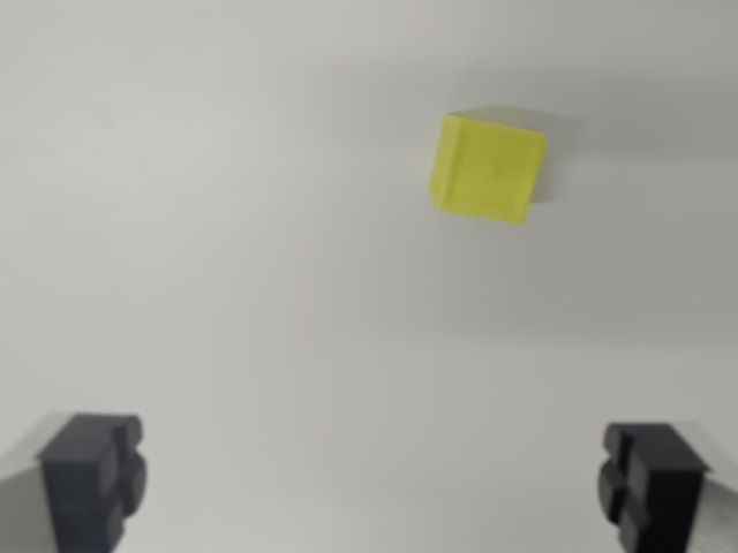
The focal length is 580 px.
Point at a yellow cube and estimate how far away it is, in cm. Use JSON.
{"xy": [488, 161], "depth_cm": 34.7}
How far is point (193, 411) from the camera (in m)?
0.449
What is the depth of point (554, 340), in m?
0.441
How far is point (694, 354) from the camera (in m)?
0.448
